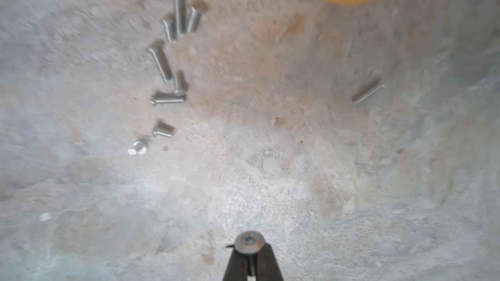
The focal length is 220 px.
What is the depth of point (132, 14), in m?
0.153
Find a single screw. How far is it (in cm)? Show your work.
Pixel: (249, 241)
Edges: (234, 247), (263, 238)
Apparent span = sqrt((263 - 234)^2 + (247 - 238)^2) = 30 px
Actual span ≈ 1.3 cm
Distance from the camera = focal length * actual span / apparent span = 220 * 1.3 / 30 = 9.5 cm
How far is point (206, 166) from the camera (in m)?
0.174
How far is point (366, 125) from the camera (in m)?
0.165
